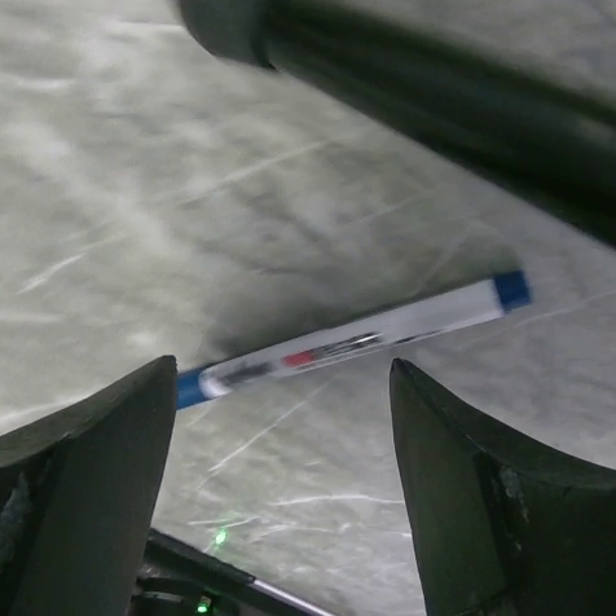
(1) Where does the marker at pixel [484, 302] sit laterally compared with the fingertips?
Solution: Right by 5.2 centimetres.
